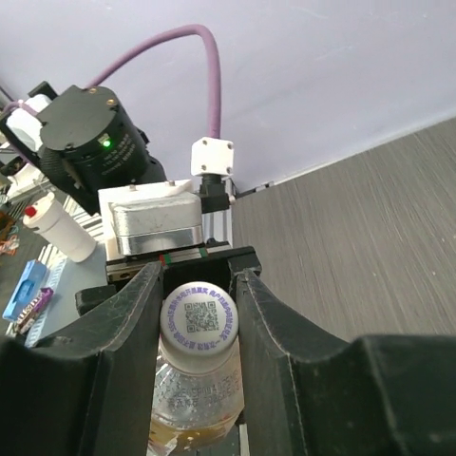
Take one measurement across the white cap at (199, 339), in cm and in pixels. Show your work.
True size: about 3.2 cm
Opposite edges: (199, 281), (199, 372)
Size in the image = 372 - 281 = 91 px
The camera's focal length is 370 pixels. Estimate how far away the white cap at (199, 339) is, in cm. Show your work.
Distance from the camera = focal length * true size / size in the image = 370 * 3.2 / 91 = 13.0 cm
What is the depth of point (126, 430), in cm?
8.3
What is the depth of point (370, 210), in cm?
59.3
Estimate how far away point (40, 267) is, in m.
0.943
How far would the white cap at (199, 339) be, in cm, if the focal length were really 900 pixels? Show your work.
Distance from the camera = focal length * true size / size in the image = 900 * 3.2 / 91 = 31.6 cm
